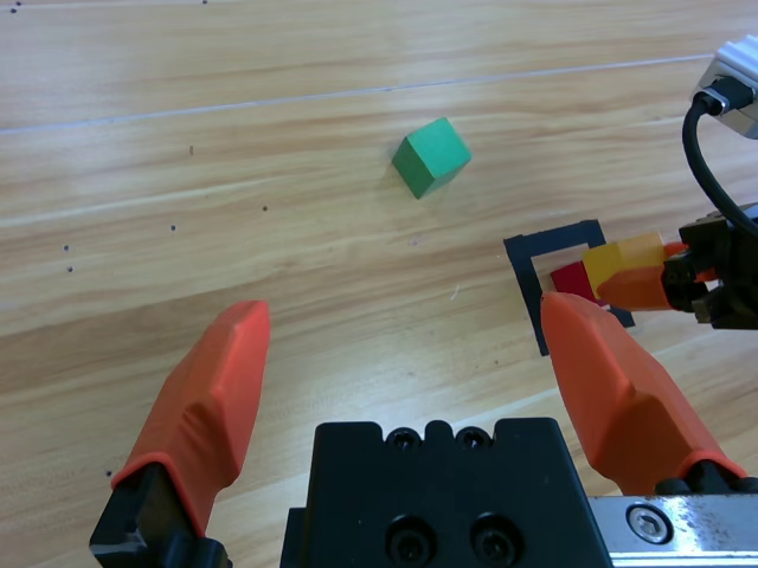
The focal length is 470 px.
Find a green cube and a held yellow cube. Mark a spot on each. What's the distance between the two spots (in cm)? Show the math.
Green cube: pixel (432, 157), depth ≈ 35.3 cm
Held yellow cube: pixel (627, 259), depth ≈ 32.9 cm
Gap in the image plane ≈ 15.7 cm
Depth gap = 35.3 - 32.9 = 2.4 cm
Straight-line distance = sqrt(gap in the image plane^2 + depth gap^2) = sqrt(15.7^2 + 2.4^2) = 15.9 cm
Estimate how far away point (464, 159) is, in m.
0.36
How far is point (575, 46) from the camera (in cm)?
46.9
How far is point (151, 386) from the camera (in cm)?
30.8
